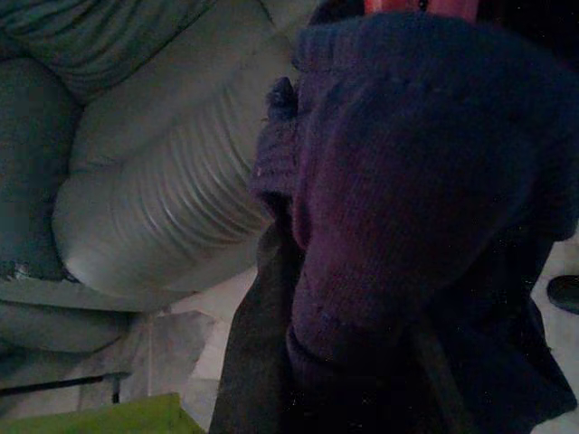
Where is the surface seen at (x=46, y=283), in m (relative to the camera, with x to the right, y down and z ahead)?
(-0.436, 0.121, 0.644)

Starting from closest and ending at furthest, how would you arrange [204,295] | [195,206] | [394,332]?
[394,332] → [195,206] → [204,295]

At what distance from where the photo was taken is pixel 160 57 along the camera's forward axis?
79.2 cm

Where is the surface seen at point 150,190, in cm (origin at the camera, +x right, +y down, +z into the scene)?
(-22.8, -4.0, 58.7)

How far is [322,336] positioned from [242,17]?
0.746m

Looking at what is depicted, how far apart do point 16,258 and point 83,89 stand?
1.473 ft

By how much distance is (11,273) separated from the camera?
594 millimetres

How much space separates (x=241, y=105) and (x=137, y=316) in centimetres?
77.6

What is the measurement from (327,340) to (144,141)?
27.97 inches

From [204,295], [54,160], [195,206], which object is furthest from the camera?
[204,295]

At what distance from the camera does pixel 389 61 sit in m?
0.053

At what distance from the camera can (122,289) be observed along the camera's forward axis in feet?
2.232

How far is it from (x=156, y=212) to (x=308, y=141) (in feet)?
1.860

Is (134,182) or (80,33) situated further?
(80,33)

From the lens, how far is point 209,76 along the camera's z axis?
2.166ft

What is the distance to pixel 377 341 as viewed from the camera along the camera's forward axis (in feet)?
0.188

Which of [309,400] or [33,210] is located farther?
[33,210]

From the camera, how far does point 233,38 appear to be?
667mm

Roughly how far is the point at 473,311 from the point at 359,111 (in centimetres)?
5.9

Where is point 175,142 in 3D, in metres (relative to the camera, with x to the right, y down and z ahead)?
(-0.193, -0.120, 0.601)

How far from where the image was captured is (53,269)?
0.628 meters

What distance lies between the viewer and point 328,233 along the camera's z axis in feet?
0.185
